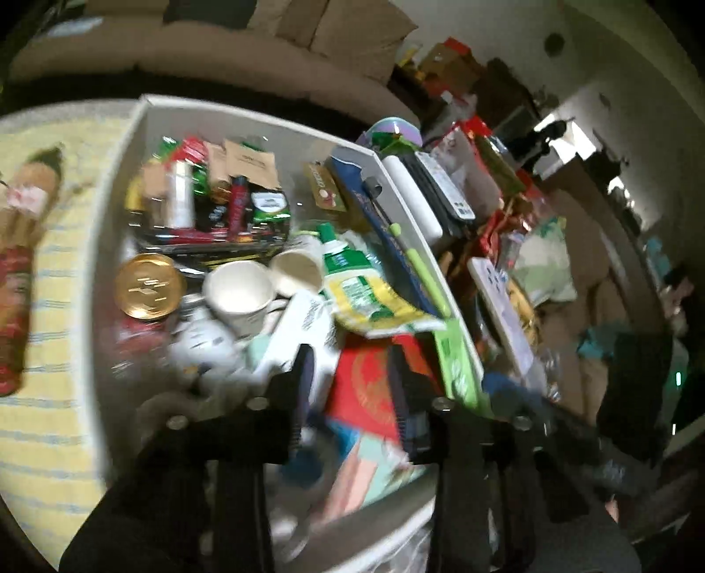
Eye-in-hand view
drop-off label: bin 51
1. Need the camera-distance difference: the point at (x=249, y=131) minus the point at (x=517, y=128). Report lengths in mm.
-1642mm.
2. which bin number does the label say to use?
bin 51
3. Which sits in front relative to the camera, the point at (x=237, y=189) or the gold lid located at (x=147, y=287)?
The gold lid located at (x=147, y=287).
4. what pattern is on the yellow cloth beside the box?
thin bluish-grey stripes
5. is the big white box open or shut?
it's open, with its contents showing.
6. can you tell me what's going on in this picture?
a black two-fingered gripper is held over an open white box packed with assorted small household items, with a couch and more clutter in the background.
